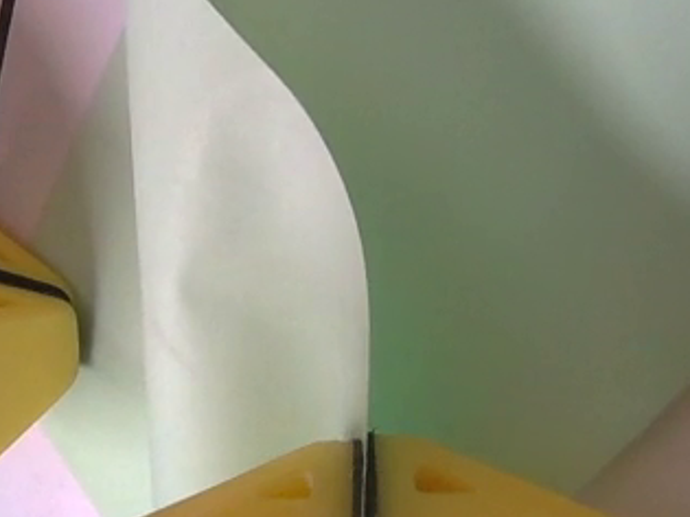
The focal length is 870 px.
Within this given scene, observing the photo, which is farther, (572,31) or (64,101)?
(64,101)

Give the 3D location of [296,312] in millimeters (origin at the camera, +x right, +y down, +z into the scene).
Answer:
(-7, 7, 119)

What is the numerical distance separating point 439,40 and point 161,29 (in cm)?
4.8

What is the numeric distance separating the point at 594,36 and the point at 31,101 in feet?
0.335

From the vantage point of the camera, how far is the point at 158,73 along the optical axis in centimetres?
12.9

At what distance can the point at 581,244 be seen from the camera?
0.095 metres

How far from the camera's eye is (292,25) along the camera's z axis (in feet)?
0.375

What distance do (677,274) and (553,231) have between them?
0.046 feet

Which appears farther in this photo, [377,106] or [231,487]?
[377,106]

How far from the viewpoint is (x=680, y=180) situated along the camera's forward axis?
0.289ft

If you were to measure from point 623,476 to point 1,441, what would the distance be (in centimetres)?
9.1

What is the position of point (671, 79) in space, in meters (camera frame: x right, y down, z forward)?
(0.033, -0.018, 0.087)

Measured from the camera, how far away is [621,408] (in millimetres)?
96

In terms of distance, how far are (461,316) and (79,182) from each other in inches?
2.90

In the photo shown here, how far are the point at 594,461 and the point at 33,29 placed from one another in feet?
0.376

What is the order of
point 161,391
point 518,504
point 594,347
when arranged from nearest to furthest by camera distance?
1. point 518,504
2. point 594,347
3. point 161,391

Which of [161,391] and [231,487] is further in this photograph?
[161,391]

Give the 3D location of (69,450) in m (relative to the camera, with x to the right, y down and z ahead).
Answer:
(-0.049, 0.033, 0.156)

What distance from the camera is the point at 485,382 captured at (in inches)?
4.13

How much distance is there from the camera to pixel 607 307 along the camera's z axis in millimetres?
95

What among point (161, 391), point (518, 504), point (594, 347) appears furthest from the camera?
point (161, 391)

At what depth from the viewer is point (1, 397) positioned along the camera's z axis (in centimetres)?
13.2

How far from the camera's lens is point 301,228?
4.62 inches
